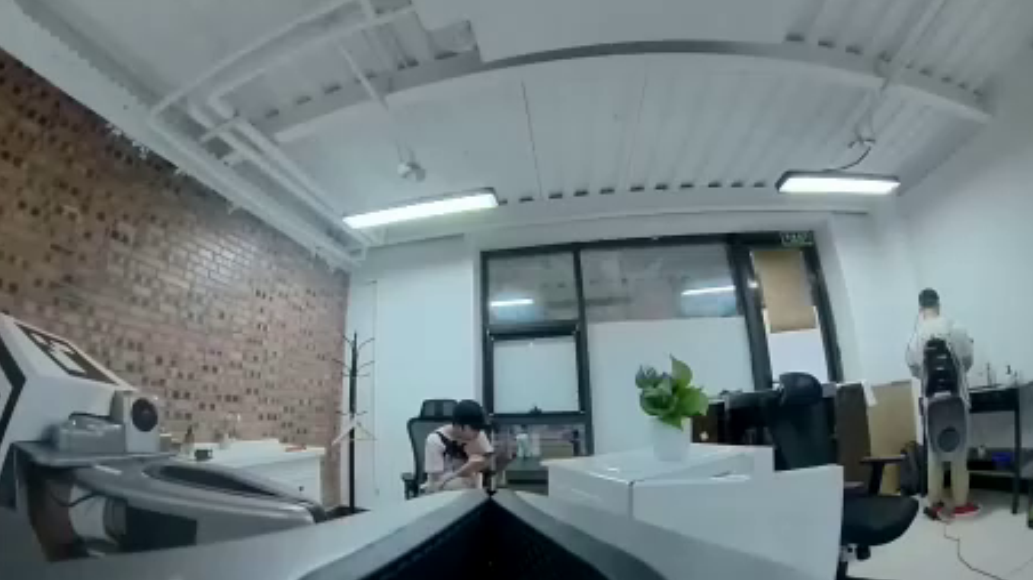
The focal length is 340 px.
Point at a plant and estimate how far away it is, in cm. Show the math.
Location: (668, 398)
Endpoints: (642, 410), (692, 377)
Size in the image = √((692 − 642)² + (410 − 377)²) = 60 px
True size ≈ 12.2 cm
Depth = focal length × true size / size in the image = 340 × 12.2 / 60 = 69.1 cm
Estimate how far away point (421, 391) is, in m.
2.97
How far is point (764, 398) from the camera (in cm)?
136.8
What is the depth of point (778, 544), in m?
0.39
